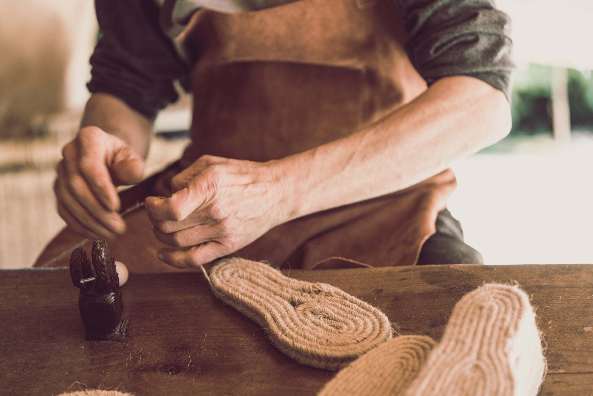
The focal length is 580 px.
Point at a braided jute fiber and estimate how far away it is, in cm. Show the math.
Pixel: (300, 313)
Endpoints: (210, 274), (377, 345)
Size in pixels = sqrt((377 - 210)**2 + (345 - 274)**2) = 181 px
Real size ~ 19.8 cm
Distance from the camera = focal length * real size / size in pixels = 580 * 19.8 / 181 = 63.4 cm
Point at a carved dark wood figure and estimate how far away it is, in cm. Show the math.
Pixel: (98, 292)
Endpoints: (92, 244), (109, 340)
Size in pixels = sqrt((109 - 92)**2 + (340 - 244)**2) = 97 px
Real size ~ 10.2 cm
Distance from the camera = focal length * real size / size in pixels = 580 * 10.2 / 97 = 61.0 cm
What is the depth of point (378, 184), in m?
0.791
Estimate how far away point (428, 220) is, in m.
0.830
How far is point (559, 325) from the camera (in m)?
0.613
